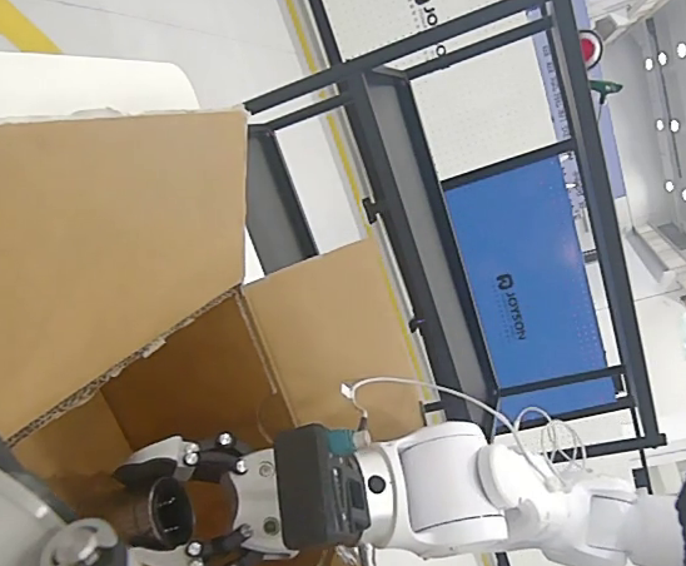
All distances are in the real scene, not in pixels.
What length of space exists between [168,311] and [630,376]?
36.93 inches

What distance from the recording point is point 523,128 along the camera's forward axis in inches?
114.58

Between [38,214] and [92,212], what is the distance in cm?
3.1

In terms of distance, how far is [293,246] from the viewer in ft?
4.535

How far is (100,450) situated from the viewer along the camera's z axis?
486 millimetres

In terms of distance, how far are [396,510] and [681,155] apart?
665.1cm

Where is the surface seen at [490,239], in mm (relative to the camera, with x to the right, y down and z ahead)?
(742, -220, 3041)

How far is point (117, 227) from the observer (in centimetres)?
29.7

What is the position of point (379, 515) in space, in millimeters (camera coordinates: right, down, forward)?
(24, 162, 404)

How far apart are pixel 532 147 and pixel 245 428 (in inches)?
107.63

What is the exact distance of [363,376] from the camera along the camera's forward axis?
0.502m

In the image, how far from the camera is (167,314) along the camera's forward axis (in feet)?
1.153

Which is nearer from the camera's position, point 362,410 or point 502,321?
point 362,410

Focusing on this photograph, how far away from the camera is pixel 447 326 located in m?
1.112

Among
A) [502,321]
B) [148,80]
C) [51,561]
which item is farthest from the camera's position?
[502,321]

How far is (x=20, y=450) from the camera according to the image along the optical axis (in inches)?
16.38

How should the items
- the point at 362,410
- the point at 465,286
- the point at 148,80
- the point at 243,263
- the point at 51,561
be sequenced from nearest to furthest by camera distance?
the point at 51,561, the point at 243,263, the point at 362,410, the point at 148,80, the point at 465,286

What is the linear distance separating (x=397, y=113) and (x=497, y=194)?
186.4 centimetres

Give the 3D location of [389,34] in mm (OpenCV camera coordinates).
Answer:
(228, -1158, 3000)

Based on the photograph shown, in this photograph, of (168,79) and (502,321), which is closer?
(168,79)

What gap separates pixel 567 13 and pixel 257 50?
1874 mm

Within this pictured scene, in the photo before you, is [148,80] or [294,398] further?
[148,80]

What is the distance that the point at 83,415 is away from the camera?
480mm
